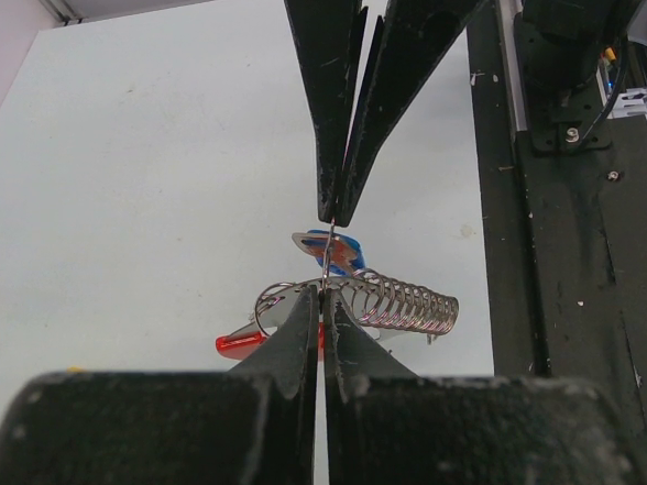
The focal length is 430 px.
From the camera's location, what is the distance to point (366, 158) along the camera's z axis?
0.429 feet

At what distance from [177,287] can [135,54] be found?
0.407 m

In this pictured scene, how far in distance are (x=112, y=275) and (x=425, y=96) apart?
411 mm

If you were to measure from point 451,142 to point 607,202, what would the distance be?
16.0 centimetres

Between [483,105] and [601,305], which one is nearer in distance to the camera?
[601,305]

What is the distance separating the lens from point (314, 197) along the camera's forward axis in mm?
467

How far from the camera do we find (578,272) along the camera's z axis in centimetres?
37.0

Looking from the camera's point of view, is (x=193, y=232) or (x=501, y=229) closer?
(x=501, y=229)

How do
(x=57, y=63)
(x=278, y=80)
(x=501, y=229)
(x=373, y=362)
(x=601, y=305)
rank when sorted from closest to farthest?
(x=373, y=362)
(x=601, y=305)
(x=501, y=229)
(x=278, y=80)
(x=57, y=63)

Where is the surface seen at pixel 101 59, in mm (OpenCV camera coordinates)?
(-343, -282, 664)

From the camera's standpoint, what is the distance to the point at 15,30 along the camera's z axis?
2.320 feet

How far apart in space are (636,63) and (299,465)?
21.97 inches

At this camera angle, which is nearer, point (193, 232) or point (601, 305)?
point (601, 305)

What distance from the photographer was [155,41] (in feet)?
2.150

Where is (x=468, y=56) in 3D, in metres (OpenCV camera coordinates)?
(0.172, -0.221, 0.510)

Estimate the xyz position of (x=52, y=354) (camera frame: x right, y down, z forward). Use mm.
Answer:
(-290, 120, 455)

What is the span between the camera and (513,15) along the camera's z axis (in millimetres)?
519

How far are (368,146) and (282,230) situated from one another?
0.336 metres

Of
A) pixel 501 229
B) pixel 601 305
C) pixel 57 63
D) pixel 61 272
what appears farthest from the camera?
pixel 57 63

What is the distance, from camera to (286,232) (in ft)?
1.494

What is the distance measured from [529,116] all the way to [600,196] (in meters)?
0.109

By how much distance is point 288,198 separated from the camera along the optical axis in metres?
0.474

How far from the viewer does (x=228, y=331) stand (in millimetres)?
421
